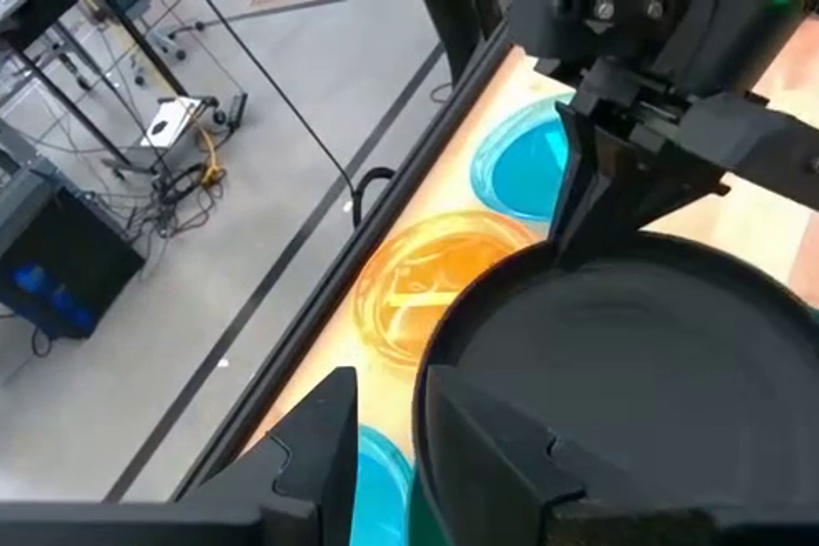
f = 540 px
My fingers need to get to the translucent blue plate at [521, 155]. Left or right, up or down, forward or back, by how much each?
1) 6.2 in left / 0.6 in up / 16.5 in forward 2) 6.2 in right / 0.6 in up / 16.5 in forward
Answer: 2)
